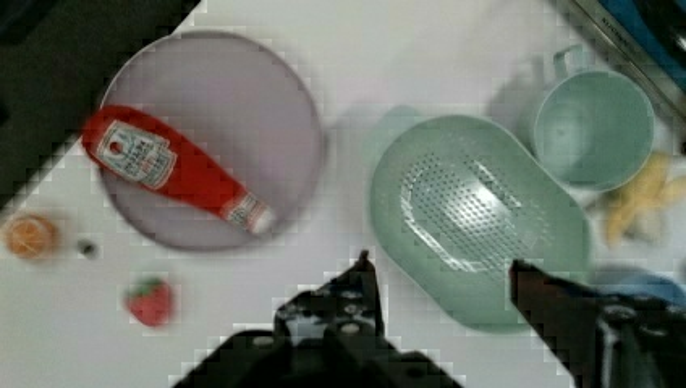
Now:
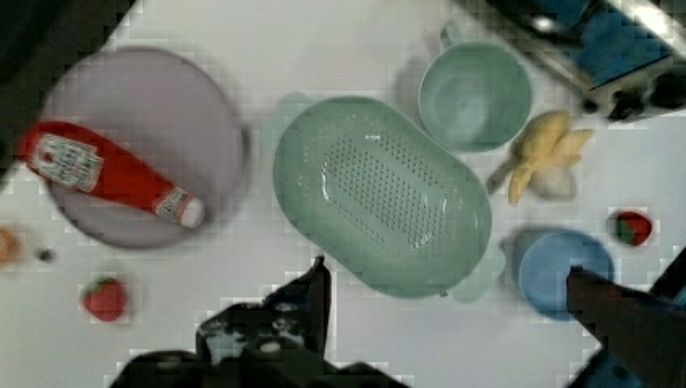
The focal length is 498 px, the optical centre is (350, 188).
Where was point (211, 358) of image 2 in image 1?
on the gripper
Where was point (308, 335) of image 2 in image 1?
on the gripper
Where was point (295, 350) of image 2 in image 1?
on the gripper
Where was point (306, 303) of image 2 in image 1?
on the gripper
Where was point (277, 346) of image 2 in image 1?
on the gripper
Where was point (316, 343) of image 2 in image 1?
on the gripper
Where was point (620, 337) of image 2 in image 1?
on the gripper
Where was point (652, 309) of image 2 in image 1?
on the gripper
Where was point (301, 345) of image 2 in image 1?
on the gripper
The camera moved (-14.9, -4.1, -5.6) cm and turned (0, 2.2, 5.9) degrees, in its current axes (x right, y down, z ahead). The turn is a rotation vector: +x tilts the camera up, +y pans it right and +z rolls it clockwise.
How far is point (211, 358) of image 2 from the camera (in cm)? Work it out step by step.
Match in image 1: it moves with the camera, so can't triangulate
Depth ~ 10.1 cm
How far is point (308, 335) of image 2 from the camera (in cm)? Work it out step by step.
Match in image 1: it moves with the camera, so can't triangulate
Depth ~ 11.2 cm
